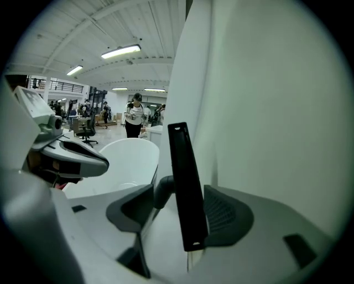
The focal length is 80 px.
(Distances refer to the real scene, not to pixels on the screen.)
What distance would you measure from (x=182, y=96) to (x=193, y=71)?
0.504 ft

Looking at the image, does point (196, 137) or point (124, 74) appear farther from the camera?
point (124, 74)

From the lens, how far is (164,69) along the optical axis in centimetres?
248.0

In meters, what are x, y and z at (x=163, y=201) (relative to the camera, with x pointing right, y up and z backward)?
(-0.029, -0.128, -0.159)

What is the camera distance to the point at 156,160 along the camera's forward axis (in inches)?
34.19

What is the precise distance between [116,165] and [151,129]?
879mm

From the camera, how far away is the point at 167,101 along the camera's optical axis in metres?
0.41

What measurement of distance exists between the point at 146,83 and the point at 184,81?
459.6 centimetres

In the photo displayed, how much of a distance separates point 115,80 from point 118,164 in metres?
5.34

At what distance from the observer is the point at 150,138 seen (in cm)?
155.7

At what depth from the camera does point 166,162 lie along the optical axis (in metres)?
0.48

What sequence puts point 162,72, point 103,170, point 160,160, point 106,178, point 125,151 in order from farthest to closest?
1. point 162,72
2. point 125,151
3. point 106,178
4. point 160,160
5. point 103,170

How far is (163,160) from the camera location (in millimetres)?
485

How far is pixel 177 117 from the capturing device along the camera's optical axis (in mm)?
420

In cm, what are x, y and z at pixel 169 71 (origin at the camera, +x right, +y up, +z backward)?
(-27.8, 271.7, -265.1)

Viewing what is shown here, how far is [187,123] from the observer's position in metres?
0.42

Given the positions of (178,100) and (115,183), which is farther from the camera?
(115,183)

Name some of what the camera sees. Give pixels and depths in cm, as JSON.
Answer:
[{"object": "floor nozzle", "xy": [187, 182], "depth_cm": 13.8}]
